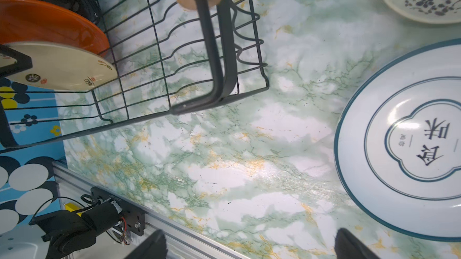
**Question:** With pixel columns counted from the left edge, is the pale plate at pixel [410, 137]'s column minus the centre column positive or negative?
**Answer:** positive

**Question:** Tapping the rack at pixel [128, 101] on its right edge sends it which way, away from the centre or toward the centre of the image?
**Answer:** away from the centre

